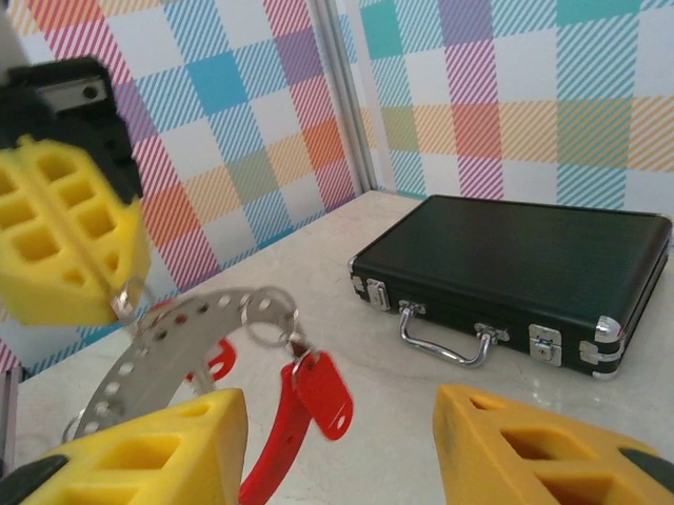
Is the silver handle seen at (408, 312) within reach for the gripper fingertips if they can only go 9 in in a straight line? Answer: Nope.
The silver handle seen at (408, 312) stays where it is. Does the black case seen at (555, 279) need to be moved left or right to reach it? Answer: Left.
